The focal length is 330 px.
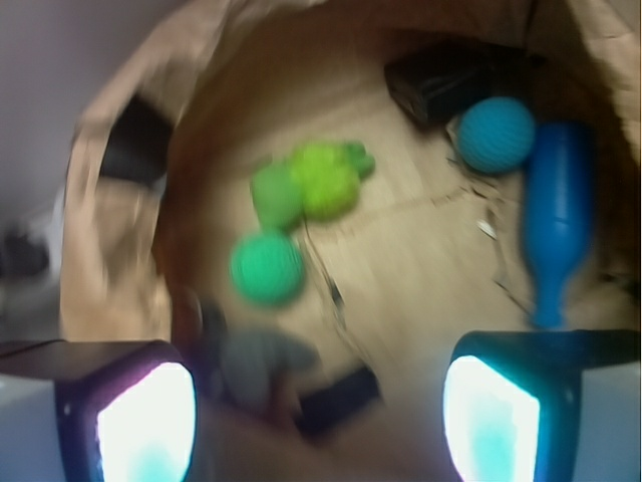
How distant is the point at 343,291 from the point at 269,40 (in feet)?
0.479

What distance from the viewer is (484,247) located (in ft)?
0.637

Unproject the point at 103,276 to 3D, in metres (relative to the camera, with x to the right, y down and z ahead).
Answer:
(-0.073, 0.011, 0.117)

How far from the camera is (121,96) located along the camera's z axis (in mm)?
125

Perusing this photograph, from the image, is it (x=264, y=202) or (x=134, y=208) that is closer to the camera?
(x=134, y=208)

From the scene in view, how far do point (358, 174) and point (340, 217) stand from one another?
0.028 meters

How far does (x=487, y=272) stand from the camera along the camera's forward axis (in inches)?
7.58

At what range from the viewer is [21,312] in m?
0.246

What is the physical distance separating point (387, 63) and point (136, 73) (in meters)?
0.146

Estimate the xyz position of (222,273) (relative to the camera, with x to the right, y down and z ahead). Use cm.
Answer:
(-5.3, 1.8, 21.0)

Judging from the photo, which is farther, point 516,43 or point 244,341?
point 244,341

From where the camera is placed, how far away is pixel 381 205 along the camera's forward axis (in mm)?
205

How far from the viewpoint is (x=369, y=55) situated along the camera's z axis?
200 millimetres

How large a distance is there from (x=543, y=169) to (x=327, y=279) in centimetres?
13.5

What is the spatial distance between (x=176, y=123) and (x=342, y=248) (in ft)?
0.379

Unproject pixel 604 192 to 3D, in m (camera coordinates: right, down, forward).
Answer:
(0.167, -0.030, 0.170)

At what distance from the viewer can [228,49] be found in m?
0.152

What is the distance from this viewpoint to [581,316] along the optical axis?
0.172 metres

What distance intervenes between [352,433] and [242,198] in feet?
0.519

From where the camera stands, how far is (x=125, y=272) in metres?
0.123

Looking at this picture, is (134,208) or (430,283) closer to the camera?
(134,208)
